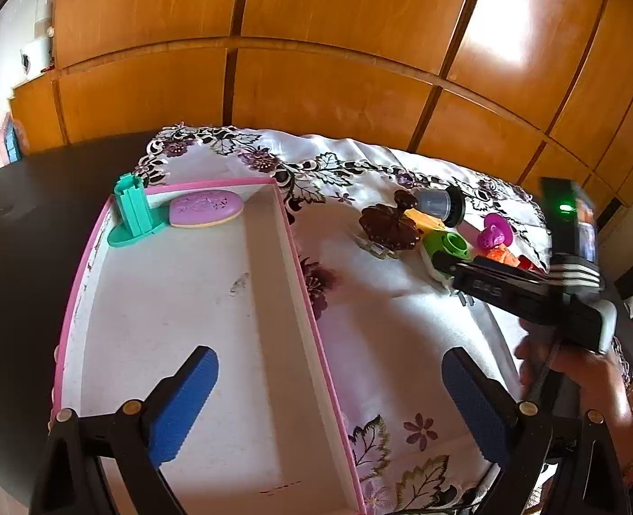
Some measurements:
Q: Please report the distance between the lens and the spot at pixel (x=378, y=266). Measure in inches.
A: Its depth is about 10.6 inches.
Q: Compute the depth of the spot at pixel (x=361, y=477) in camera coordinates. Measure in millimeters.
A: Roughly 139 millimeters from the viewpoint.
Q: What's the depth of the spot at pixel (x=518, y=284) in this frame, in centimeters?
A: About 14.5 centimeters from the camera.
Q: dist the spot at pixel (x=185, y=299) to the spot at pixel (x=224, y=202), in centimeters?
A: Somewhere around 9.9 centimeters.
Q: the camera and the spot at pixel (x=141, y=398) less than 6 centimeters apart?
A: no
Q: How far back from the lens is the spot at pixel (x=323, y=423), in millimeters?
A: That's 160 millimeters.
